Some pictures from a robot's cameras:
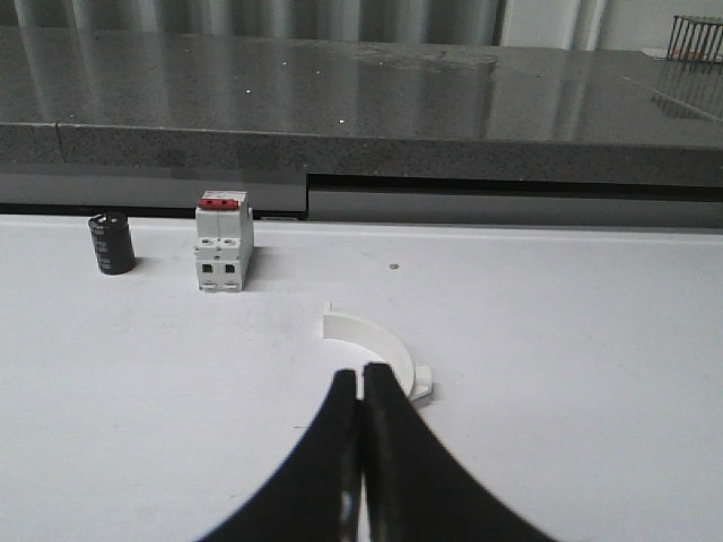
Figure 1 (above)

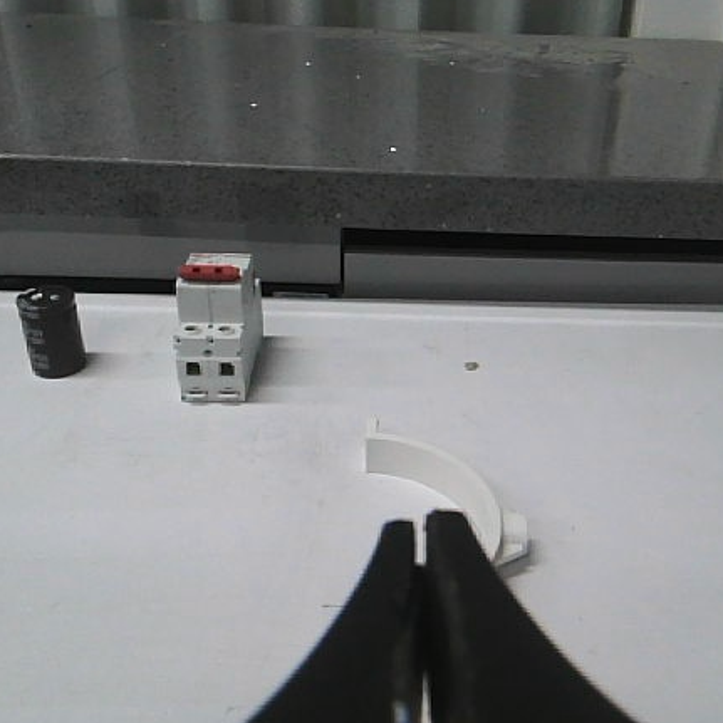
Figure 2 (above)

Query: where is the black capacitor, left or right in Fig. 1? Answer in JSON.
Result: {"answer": "left"}
